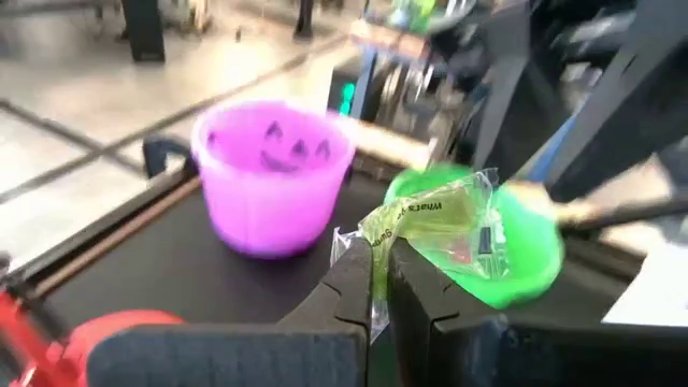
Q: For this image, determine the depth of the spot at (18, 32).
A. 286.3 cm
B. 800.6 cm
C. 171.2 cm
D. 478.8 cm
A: A.
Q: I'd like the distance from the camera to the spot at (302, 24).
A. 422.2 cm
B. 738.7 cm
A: A.
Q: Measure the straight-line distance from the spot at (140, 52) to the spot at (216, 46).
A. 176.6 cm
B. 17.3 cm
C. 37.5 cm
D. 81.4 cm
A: D.
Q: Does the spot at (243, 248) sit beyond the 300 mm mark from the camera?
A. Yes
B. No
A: A.
